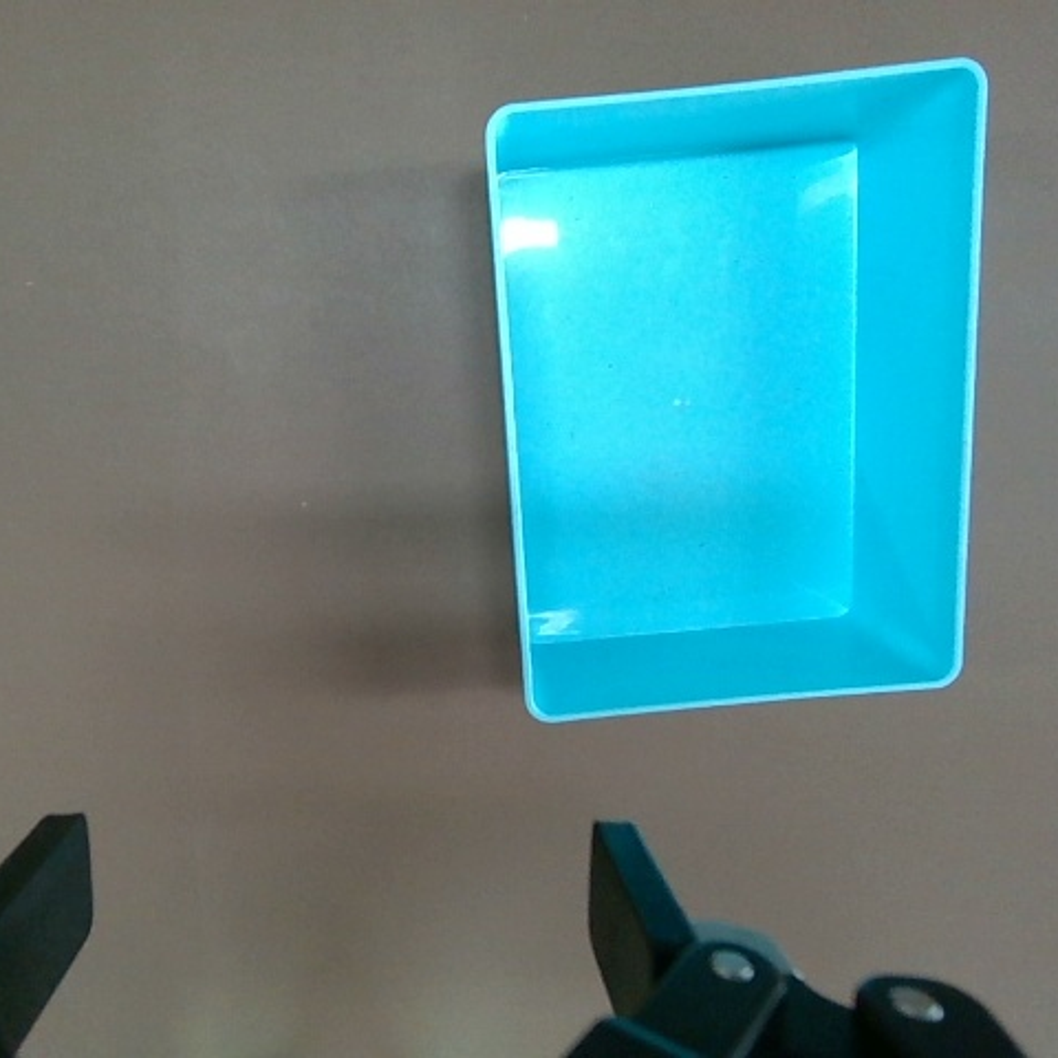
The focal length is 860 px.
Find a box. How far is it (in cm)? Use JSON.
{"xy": [915, 375], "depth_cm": 47.2}
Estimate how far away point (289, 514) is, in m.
0.548
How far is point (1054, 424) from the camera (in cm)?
53.4
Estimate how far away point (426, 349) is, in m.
0.528
